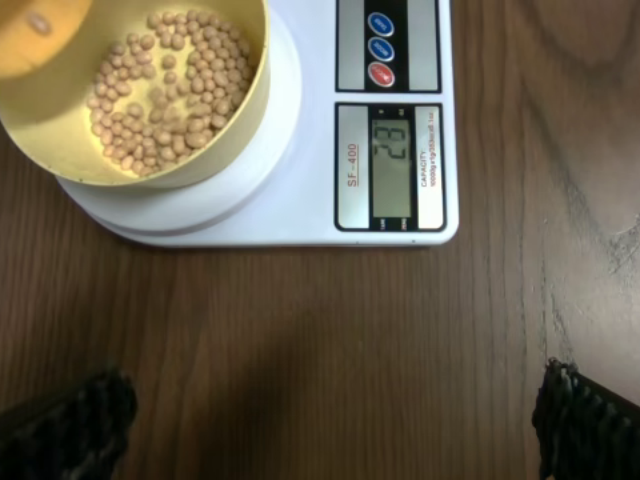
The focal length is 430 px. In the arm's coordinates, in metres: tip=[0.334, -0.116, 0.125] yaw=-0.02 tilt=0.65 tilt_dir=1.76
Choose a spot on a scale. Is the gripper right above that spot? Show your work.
Scale: pixel (339, 180)
Spot straight below the gripper: (374, 350)
Offset right in the picture ≈ -0.016 m
Offset up in the picture ≈ 0.084 m
Picture right, in the arm's axes = (cos(yaw), sin(yaw)) = (cos(-0.02), sin(-0.02)) = (1.000, -0.020)
Picture up, in the arm's axes = (-sin(yaw), cos(yaw)) = (0.020, 1.000)
Move = offset right × picture right + offset up × picture up = -0.016 × (1.000, -0.020) + 0.084 × (0.020, 1.000) = (-0.014, 0.084) m
Target = tip + move = (0.334, -0.116) + (-0.014, 0.084) = (0.320, -0.032) m
Length of the move = √((-0.014)² + 0.084²) = 0.085 m
Lined up (within 0.02 m)? 0.085 ≥ 0.02, so no
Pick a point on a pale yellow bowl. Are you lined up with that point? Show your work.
Pale yellow bowl: pixel (39, 100)
Spot straight below the gripper: (374, 350)
Offset right in the picture ≈ -0.145 m
Offset up in the picture ≈ 0.110 m
Picture right, in the arm's axes = (cos(yaw), sin(yaw)) = (cos(-0.02), sin(-0.02)) = (1.000, -0.020)
Picture up, in the arm's axes = (-sin(yaw), cos(yaw)) = (0.020, 1.000)
Move = offset right × picture right + offset up × picture up = -0.145 × (1.000, -0.020) + 0.110 × (0.020, 1.000) = (-0.143, 0.113) m
Target = tip + move = (0.334, -0.116) + (-0.143, 0.113) = (0.191, -0.003) m
Length of the move = √((-0.143)² + 0.113²) = 0.182 m
Lined up (within 0.02 m)? 0.182 ≥ 0.02, so no
